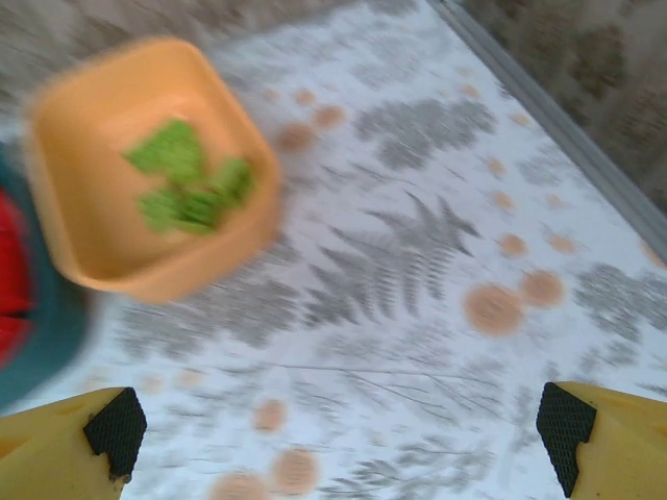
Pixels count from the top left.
Question: Work out how much the end effector should move sideways and vertically to point at the orange bin at (x=100, y=108). Roughly is fine. Spell it out.
Answer: Left twenty-three centimetres and up three centimetres.

Question: How much does the wrist need to advance for the fingertips to be even with the orange bin at (x=100, y=108)? Roughly is fine. Spell it out.
Answer: Thirty-five centimetres.

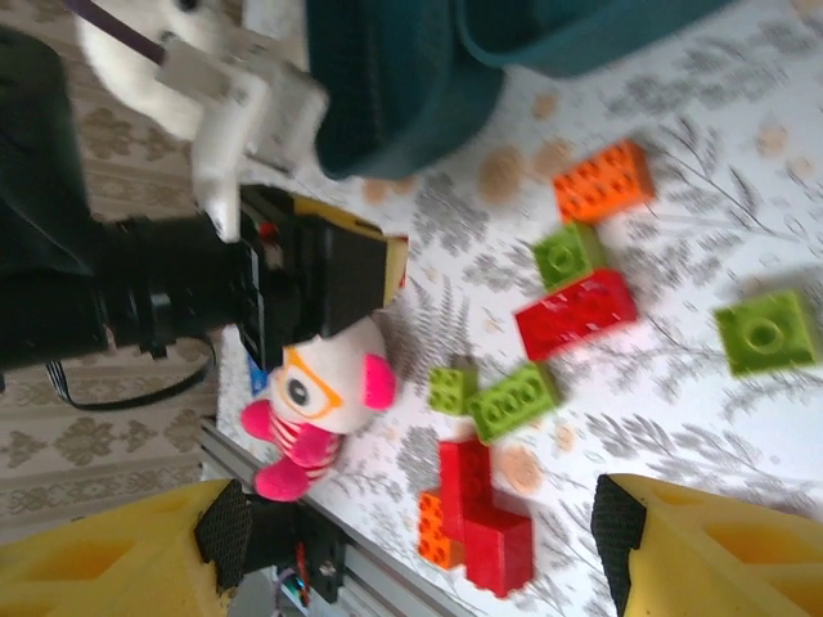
Question: How much does the wrist need to advance for the fingertips to be even with the lime green lego at (x=767, y=330)? Roughly is fine. Spell it out.
Answer: Twelve centimetres.

